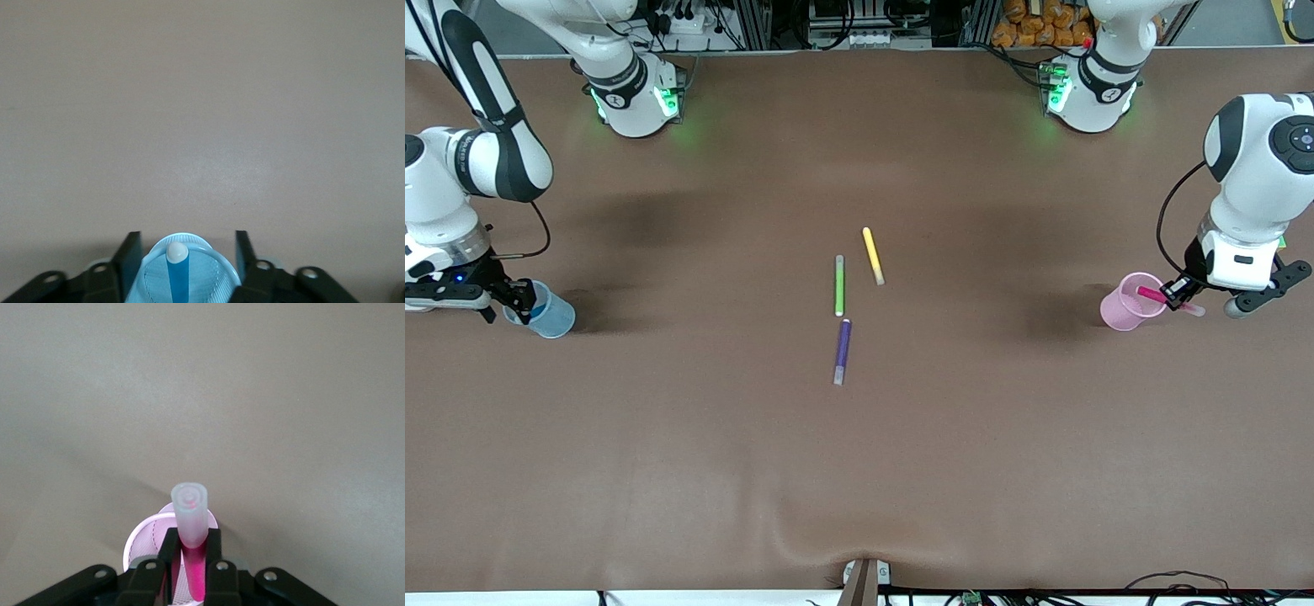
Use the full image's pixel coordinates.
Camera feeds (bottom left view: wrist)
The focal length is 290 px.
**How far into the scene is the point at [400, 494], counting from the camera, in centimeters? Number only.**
33.8

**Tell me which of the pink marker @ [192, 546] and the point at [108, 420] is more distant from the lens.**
point at [108, 420]

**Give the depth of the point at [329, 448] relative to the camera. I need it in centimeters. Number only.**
34.3

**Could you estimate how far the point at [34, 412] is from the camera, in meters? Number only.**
0.362

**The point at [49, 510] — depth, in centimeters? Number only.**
36.0

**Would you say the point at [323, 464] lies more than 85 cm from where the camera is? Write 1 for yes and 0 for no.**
0

